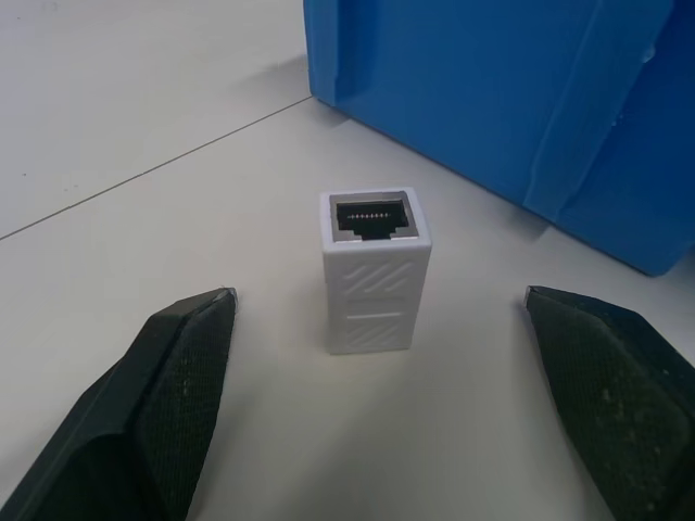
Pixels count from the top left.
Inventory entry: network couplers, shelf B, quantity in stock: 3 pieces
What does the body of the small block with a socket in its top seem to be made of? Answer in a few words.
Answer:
Hard plastic
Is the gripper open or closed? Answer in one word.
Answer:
Open
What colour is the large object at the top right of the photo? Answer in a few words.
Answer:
Blue
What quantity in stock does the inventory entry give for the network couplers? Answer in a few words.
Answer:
3 pieces
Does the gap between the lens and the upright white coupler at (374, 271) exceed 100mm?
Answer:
No.
